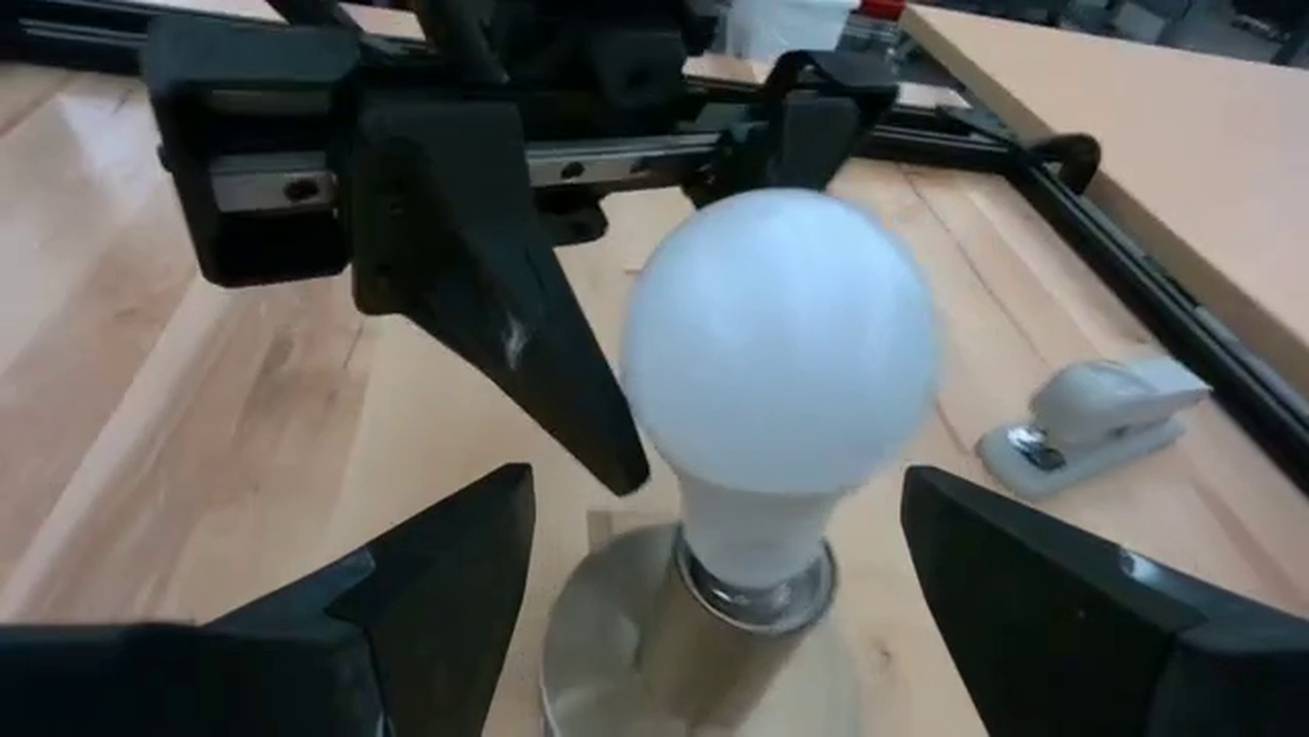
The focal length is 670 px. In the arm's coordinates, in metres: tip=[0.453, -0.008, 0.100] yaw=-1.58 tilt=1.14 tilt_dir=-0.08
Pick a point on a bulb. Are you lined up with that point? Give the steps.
Bulb: at (780, 336)
Where the gripper would land if lowered straight down: (719, 482)
Gap right in the picture ~ 0.002 m
Gap up in the picture ~ 0.005 m
Picture right, in the arm's axes = (cos(yaw), sin(yaw)) = (cos(-1.58), sin(-1.58)) = (-0.009, -1.000)
Picture up, in the arm's axes = (-sin(yaw), cos(yaw)) = (1.000, -0.009)
Move = gap right * picture right + gap up * picture up = 0.002 * (-0.009, -1.000) + 0.005 * (1.000, -0.009) = (0.005, -0.002) m
Target = tip + move = (0.453, -0.008) + (0.005, -0.002) = (0.458, -0.010) m
Length of the move = sqrt(0.005**2 + (-0.002)**2) = 0.005 m
Lined up (within 0.02 m)? 0.005 < 0.02, so yes
